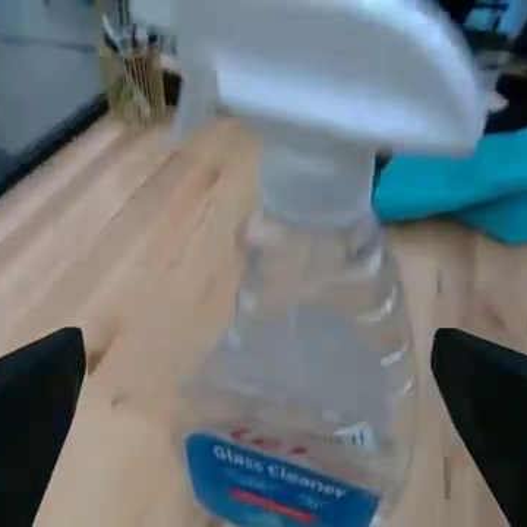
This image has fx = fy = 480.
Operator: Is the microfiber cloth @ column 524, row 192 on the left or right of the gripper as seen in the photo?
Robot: Right
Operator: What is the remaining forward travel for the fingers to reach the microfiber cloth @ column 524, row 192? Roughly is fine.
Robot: 14 in
